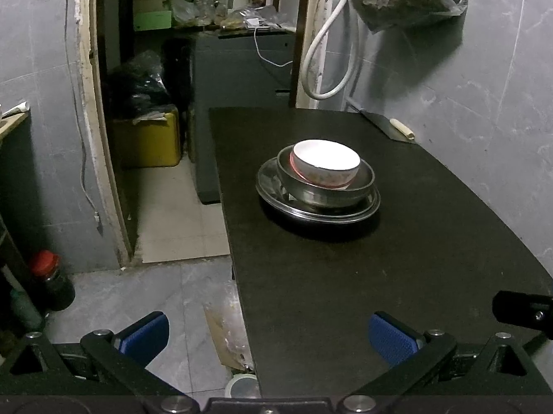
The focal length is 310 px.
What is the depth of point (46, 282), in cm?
96.9
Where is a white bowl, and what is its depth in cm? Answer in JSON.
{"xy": [328, 164], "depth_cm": 36.0}
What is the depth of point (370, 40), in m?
0.771
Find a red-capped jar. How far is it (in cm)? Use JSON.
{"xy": [44, 265], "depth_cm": 96.2}
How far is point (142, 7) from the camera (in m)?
1.517
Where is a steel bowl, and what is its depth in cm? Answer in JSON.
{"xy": [317, 196], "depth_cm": 35.7}
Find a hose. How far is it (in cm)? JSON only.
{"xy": [322, 35], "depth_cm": 73.6}
